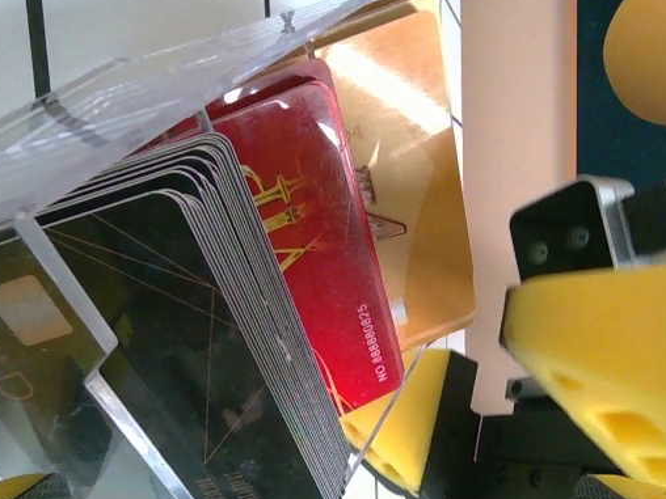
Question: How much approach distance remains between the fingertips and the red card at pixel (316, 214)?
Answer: 0.039m

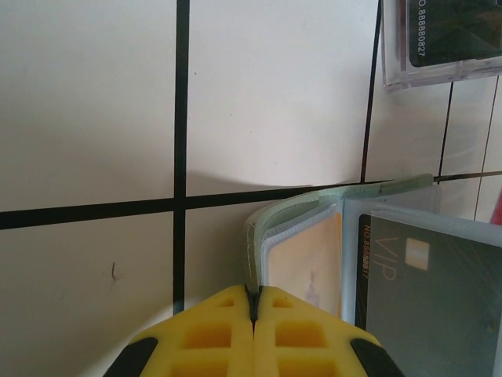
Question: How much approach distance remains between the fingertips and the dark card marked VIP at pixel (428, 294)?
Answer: 0.018m

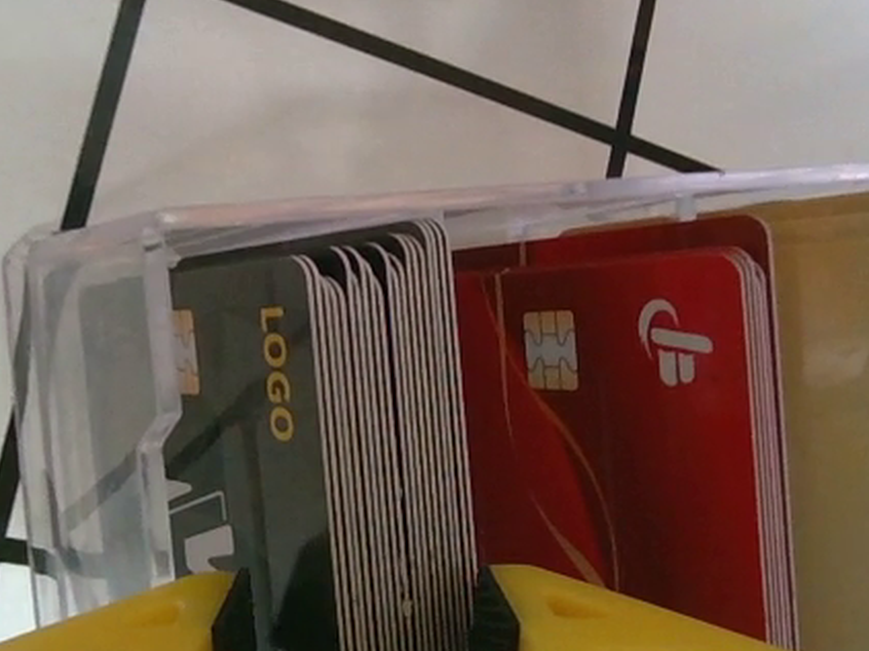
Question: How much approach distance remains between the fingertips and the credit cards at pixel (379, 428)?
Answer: 0.007m

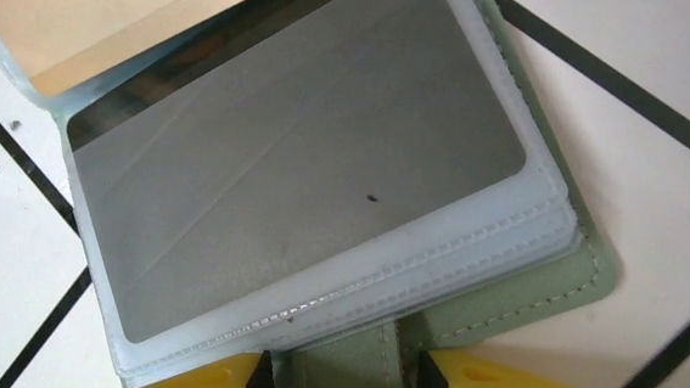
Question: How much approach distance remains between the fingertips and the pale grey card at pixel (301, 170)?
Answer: 0.017m

